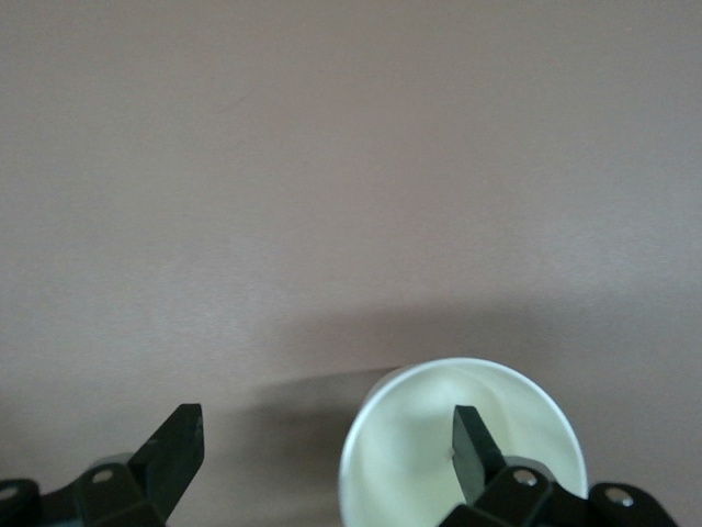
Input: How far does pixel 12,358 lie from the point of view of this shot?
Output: Pixel 12,358 sits about 21.0 cm away.
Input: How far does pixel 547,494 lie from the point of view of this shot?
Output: Pixel 547,494 sits about 9.9 cm away.
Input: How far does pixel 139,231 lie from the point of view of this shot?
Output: Pixel 139,231 sits about 22.0 cm away.
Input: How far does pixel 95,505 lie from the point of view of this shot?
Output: Pixel 95,505 sits about 9.4 cm away.
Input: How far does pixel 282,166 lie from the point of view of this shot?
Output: Pixel 282,166 sits about 22.7 cm away.
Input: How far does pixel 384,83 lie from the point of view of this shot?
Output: Pixel 384,83 sits about 23.5 cm away.
